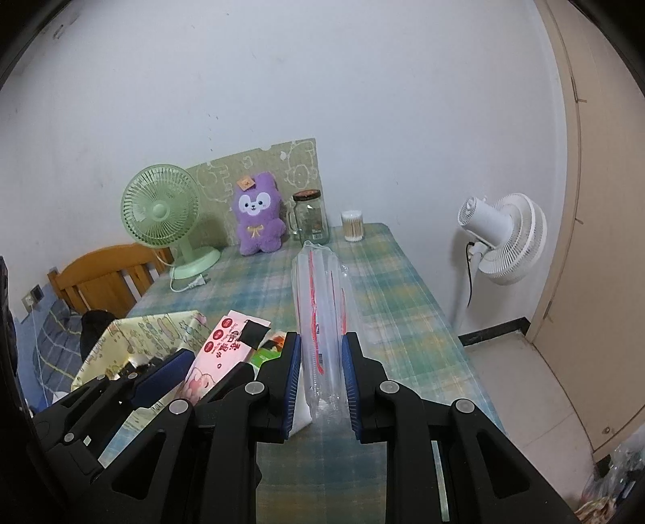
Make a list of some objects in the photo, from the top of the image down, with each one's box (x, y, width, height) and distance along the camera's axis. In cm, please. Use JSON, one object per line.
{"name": "green patterned board", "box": [187, 138, 135, 109], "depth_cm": 64.9}
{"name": "green electric fan", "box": [121, 164, 100, 115], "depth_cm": 47.7}
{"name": "purple plush toy", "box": [232, 172, 54, 84], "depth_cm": 62.2}
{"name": "glass jar", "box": [289, 189, 40, 55], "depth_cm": 61.8}
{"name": "white electric fan", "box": [452, 193, 95, 138], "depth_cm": 53.4}
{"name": "cotton swab container", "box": [341, 210, 23, 32], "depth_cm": 61.4}

